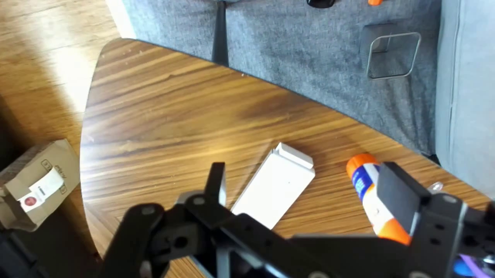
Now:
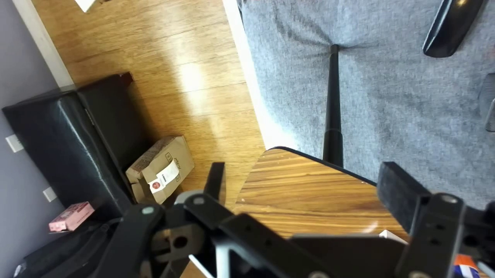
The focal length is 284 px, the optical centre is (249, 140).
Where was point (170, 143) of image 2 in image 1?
[48, 148]
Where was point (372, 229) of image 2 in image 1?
[267, 146]
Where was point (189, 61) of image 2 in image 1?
[61, 45]
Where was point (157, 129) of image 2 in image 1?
[28, 134]
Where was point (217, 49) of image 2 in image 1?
[96, 29]
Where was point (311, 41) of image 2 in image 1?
out of view
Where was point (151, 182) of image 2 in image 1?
[21, 198]
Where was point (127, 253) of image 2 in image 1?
on the gripper
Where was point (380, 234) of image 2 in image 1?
[274, 146]
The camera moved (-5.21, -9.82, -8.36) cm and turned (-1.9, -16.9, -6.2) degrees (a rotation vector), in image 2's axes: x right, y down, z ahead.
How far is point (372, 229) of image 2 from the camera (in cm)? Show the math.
Same point in image 1: (267, 146)
Lens distortion: small
With the camera's turn undone = (267, 146) rotated by (1.9, 16.9, 6.2) degrees = (355, 143)
Disparity in y = 143 - 229 = -86 px
Pixels from centre = 143 - 140 = 3 px
Depth = (focal length * move down - pixels from centre * move ahead) / disparity = (284 * (-9.82) - 3 * (-8.36)) / (-86) = (-2788.88 - (-25.08)) / (-86) = -2763.8 / (-86) = 32.1 cm
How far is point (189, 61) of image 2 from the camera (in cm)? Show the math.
Same point in image 1: (61, 45)
Lens distortion: small
With the camera's turn undone = (61, 45) rotated by (1.9, 16.9, 6.2) degrees = (173, 34)
Disparity in y = 34 - 61 = -27 px
Pixels from centre = 34 - 140 = -106 px
Depth = (focal length * move down - pixels from centre * move ahead) / disparity = (284 * (-9.82) - (-106) * (-8.36)) / (-27) = (-2788.88 - 886.16) / (-27) = -3675.04 / (-27) = 136.1 cm
